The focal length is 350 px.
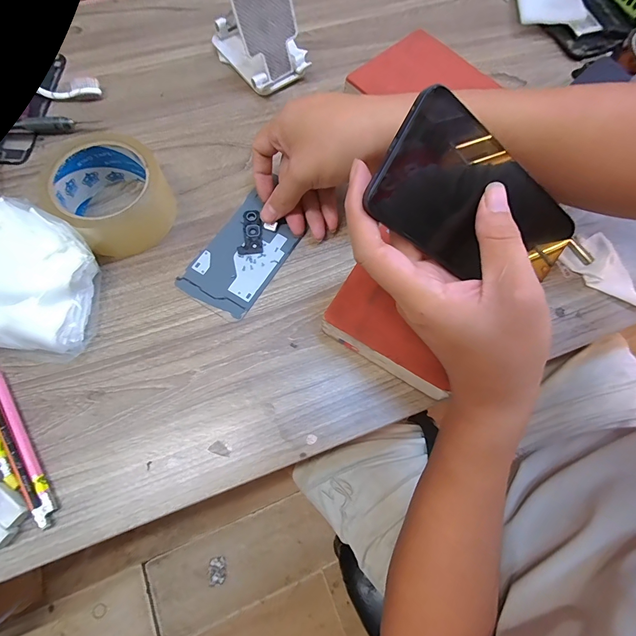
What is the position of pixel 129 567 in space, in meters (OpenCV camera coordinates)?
(-0.457, 0.607, 0.860)

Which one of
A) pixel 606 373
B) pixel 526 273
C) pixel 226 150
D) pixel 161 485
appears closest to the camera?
pixel 526 273

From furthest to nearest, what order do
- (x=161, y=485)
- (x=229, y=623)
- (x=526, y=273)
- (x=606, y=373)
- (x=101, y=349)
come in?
(x=229, y=623) → (x=606, y=373) → (x=101, y=349) → (x=161, y=485) → (x=526, y=273)

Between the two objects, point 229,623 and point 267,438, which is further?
point 229,623

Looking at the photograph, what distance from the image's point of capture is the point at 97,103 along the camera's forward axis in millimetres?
387

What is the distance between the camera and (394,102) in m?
0.249

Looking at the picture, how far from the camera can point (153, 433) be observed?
0.282 metres

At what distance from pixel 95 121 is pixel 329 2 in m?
0.332

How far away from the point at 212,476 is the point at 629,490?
336 millimetres

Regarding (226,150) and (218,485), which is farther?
(226,150)

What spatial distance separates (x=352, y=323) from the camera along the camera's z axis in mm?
273

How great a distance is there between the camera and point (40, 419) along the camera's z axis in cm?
28.0

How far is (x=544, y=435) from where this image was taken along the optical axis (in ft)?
1.454

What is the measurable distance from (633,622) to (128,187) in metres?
0.504

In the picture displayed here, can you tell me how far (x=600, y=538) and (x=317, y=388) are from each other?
25.7 centimetres

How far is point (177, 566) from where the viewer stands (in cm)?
85.8

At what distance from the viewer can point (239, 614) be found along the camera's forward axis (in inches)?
33.11

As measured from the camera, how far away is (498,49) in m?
0.441

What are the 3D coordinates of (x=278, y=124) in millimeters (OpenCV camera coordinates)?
(-32, -156, 286)

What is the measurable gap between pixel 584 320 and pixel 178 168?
42.0cm

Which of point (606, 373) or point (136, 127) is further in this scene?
point (606, 373)

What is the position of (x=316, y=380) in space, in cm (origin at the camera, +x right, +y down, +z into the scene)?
(-0.1, 5.3, 30.1)

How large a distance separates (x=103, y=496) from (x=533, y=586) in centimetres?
35.1
